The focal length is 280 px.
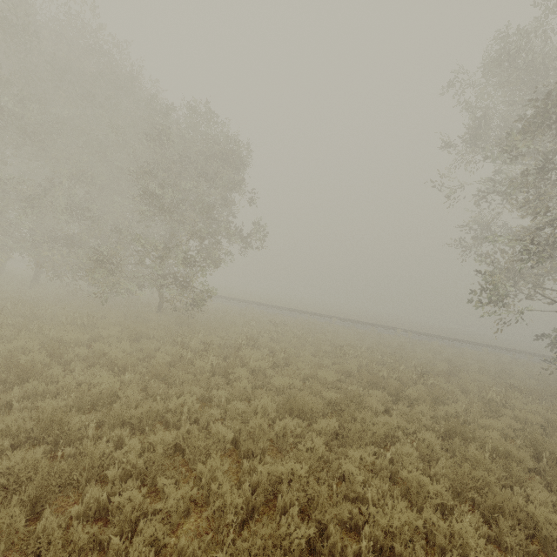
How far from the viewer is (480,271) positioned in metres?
11.0

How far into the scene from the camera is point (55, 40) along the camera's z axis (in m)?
15.6

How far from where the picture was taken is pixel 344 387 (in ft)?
29.6

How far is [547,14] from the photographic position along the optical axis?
11.1m

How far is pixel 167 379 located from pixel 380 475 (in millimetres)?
5730

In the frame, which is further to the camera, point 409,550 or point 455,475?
point 455,475

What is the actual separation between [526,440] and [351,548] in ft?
22.1

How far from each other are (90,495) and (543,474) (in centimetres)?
934

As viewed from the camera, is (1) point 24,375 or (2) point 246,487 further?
(1) point 24,375

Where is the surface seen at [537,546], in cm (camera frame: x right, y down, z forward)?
(425, 439, 457)

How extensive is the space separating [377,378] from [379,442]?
403 cm

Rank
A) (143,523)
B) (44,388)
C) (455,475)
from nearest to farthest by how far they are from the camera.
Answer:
(143,523) → (455,475) → (44,388)

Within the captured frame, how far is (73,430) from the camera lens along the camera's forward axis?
4.96 metres

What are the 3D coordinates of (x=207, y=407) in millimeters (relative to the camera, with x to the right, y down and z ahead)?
(-1757, 3201, 6898)

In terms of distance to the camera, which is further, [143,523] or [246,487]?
[246,487]

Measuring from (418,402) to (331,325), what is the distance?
15.9 m

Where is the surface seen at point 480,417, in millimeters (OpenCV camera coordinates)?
(6545, 4490, 9008)

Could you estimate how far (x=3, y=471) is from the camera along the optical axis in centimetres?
367

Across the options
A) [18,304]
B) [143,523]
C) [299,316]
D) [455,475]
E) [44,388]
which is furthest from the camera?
[299,316]

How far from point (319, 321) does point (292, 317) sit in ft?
8.48

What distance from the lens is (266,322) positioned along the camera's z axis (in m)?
20.0

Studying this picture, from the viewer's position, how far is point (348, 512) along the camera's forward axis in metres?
4.30

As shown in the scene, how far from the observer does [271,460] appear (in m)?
5.30
